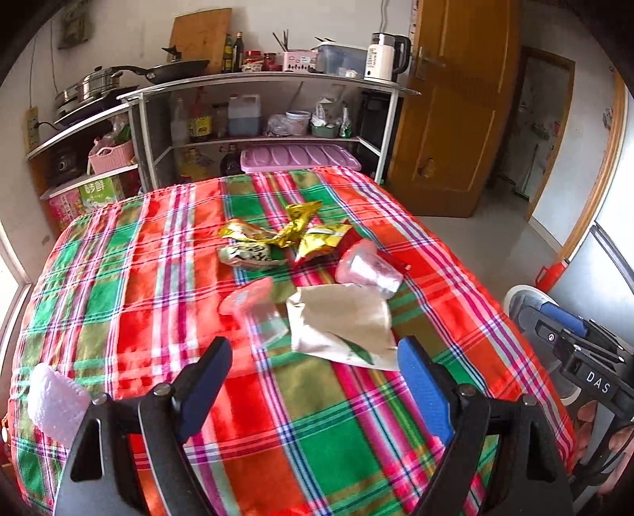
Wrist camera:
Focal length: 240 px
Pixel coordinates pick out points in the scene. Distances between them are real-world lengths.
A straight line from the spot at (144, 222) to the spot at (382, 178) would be 46.2 inches long.
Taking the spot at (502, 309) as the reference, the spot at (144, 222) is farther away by 1.9 inches.
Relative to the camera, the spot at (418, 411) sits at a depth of 5.8 inches.
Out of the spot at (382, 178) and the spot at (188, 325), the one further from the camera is the spot at (382, 178).
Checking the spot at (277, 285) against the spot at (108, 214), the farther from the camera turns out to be the spot at (108, 214).
